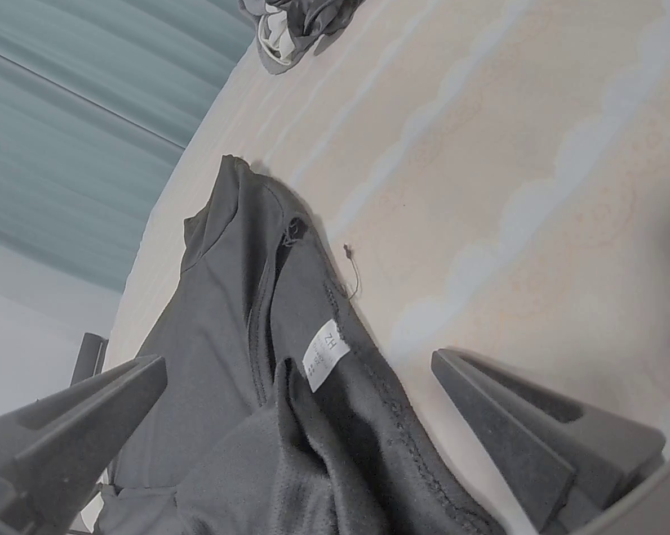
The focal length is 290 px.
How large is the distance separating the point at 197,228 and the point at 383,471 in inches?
13.64

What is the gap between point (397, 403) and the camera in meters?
0.105

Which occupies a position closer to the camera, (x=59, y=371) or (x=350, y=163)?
(x=350, y=163)

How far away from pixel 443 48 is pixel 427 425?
188 millimetres

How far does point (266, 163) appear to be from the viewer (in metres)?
0.280

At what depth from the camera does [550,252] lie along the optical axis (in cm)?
8.3

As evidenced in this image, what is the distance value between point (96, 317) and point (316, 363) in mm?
2743

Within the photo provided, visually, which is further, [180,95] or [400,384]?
[180,95]

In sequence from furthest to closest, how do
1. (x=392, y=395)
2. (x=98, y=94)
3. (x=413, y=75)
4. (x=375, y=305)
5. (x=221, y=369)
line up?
(x=98, y=94), (x=221, y=369), (x=413, y=75), (x=375, y=305), (x=392, y=395)

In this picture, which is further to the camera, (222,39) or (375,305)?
(222,39)

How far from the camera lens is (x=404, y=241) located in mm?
130

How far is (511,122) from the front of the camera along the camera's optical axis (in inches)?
4.00

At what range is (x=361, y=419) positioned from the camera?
0.112 metres

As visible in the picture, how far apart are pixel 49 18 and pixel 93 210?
1262 millimetres

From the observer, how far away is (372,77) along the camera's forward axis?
0.185 metres

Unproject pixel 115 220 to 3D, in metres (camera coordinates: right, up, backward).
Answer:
(-1.540, 0.284, -1.687)

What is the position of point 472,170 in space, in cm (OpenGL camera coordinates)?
(5.8, 3.8, -11.2)

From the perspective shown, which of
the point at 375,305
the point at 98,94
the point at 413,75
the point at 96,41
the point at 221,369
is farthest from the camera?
the point at 98,94

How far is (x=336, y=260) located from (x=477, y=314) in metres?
0.081

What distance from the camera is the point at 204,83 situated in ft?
3.997

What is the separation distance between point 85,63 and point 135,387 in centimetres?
176.1

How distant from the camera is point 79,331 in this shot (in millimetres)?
1845

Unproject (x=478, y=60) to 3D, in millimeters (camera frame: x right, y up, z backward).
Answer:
(77, 100, -119)
